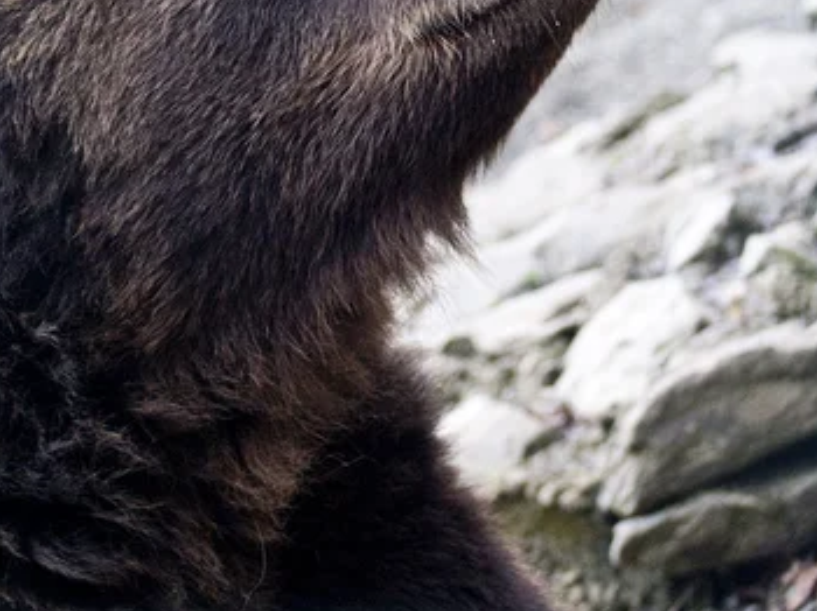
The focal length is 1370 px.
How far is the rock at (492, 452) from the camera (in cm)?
382.8
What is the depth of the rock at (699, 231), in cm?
401.6
